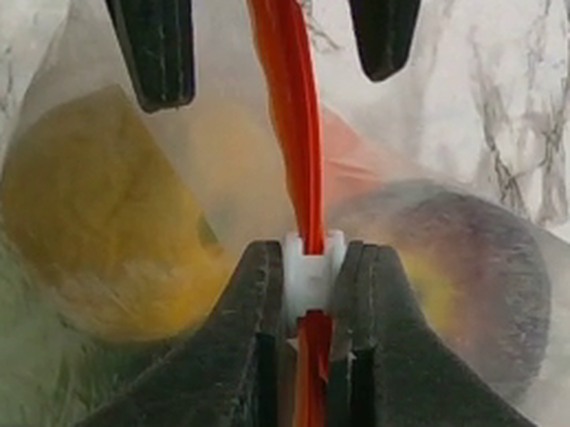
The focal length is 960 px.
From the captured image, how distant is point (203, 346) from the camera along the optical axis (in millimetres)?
101

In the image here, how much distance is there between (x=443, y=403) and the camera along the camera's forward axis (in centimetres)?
8.4

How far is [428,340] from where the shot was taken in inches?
3.98

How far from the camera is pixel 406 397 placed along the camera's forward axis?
85mm

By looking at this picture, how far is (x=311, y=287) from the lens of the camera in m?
0.126

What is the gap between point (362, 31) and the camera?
14.0 cm

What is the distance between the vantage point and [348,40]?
1.303 feet

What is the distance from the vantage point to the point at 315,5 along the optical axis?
392 mm

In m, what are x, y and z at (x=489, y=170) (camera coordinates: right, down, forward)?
(0.092, -0.019, 0.419)

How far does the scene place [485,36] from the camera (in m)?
0.426
